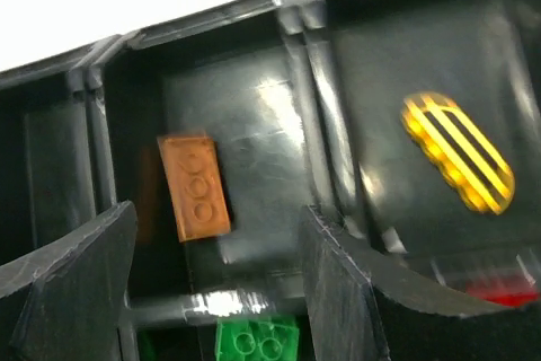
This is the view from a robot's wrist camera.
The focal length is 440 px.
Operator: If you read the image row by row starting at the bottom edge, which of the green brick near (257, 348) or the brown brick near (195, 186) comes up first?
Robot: the green brick
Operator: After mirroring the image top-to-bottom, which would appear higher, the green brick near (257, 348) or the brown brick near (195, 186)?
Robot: the green brick
